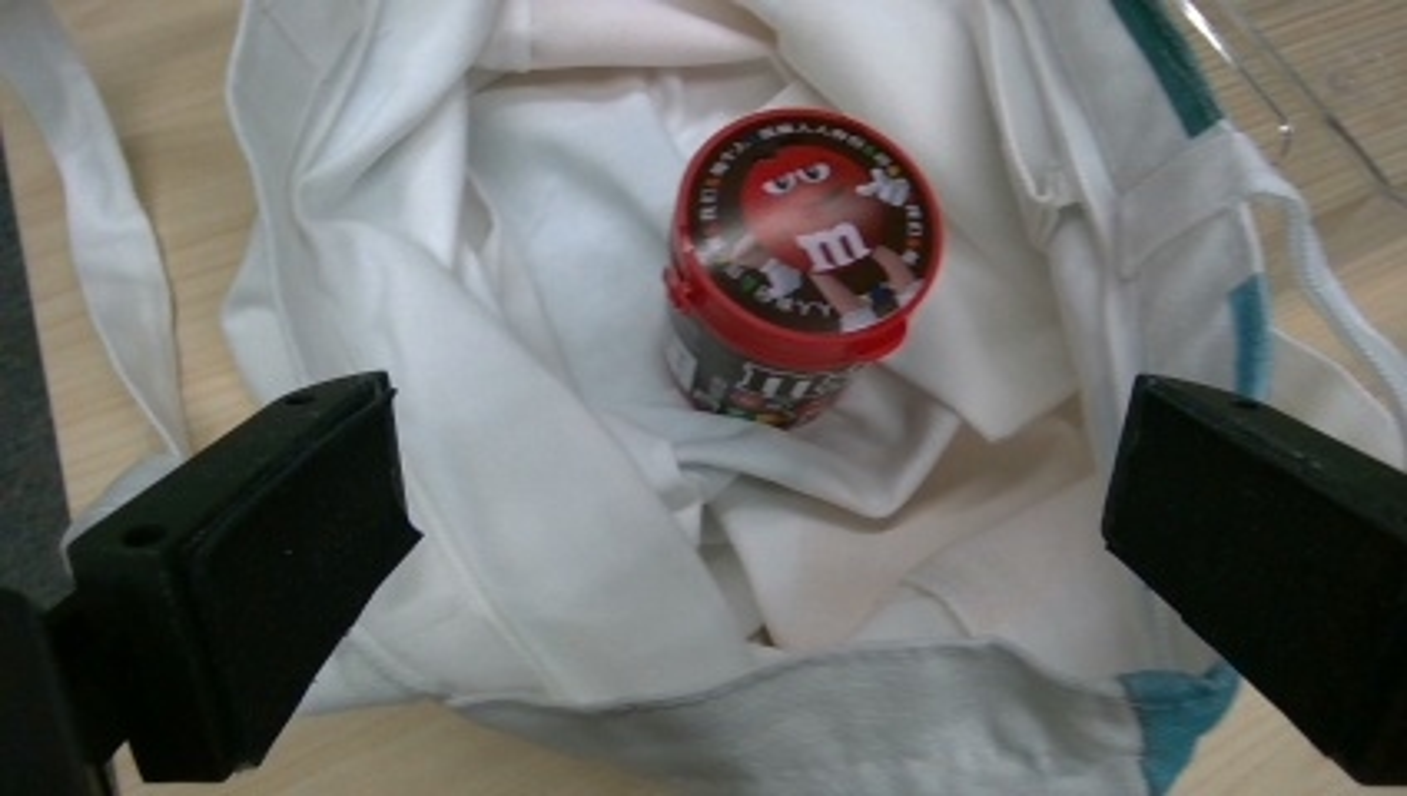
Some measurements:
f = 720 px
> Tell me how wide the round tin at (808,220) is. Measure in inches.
Roughly 2.3in.
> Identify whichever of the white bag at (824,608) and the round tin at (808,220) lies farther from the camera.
The white bag.
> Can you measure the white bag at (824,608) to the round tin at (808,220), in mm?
Roughly 102mm.
